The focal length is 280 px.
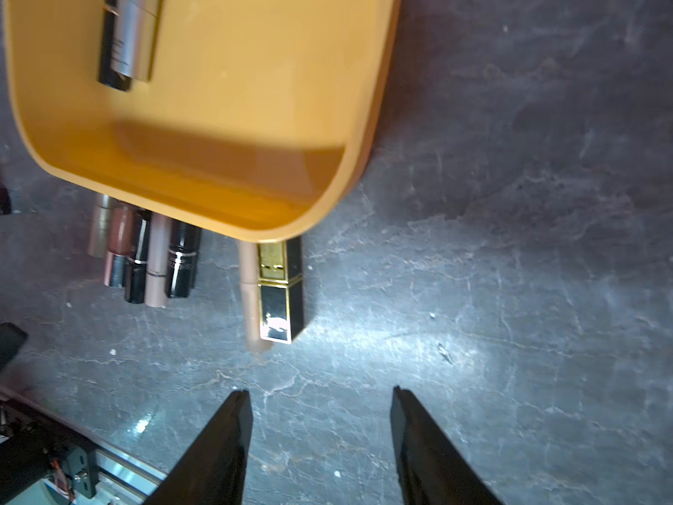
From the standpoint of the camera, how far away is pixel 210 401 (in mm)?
252

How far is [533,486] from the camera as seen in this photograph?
0.573ft

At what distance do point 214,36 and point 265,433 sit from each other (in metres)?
0.285

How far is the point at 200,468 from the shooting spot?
0.064m

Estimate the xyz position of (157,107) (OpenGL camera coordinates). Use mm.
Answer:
(-141, 106, -212)

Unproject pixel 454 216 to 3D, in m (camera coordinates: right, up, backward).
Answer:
(0.065, 0.019, -0.163)

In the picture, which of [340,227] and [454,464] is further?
[340,227]

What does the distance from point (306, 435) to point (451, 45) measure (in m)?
0.258

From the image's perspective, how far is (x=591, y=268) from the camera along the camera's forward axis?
14.8 centimetres

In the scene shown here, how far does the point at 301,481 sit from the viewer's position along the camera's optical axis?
231 millimetres

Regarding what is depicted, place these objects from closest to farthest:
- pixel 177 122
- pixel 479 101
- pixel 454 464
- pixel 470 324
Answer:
pixel 454 464, pixel 479 101, pixel 470 324, pixel 177 122

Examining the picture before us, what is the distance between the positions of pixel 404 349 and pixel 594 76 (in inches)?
6.27

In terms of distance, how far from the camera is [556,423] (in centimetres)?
16.5

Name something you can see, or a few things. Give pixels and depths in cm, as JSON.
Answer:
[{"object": "gold-and-black lipstick", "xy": [279, 293], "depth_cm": 18.3}]

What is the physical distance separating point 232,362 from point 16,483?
340 mm

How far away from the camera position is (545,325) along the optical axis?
15.9 centimetres

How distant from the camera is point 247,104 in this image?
18.7 cm
